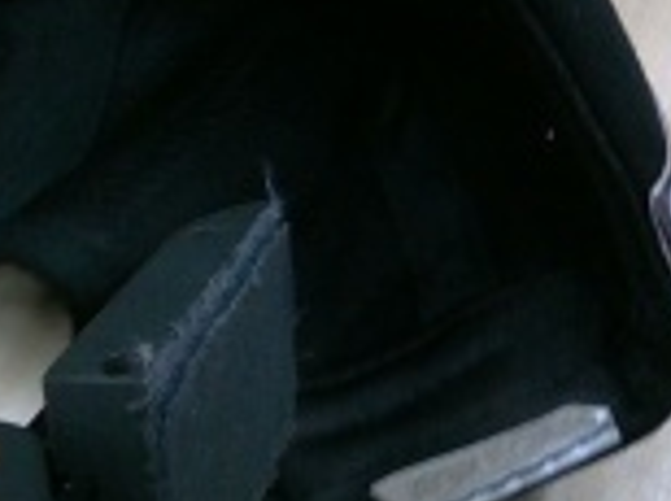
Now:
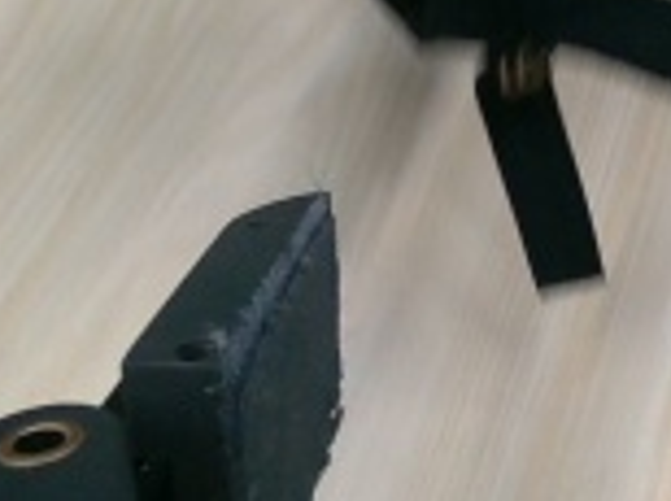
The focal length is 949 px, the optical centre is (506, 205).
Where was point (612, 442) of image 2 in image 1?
out of view
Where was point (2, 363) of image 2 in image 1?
out of view
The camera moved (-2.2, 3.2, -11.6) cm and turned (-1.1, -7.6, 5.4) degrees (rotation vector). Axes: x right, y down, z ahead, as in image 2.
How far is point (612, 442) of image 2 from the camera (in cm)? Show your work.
In image 1: out of view, so can't triangulate
Estimated depth ≈ 23.7 cm
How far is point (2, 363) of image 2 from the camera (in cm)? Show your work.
In image 1: out of view, so can't triangulate
Estimated depth ≈ 25.4 cm
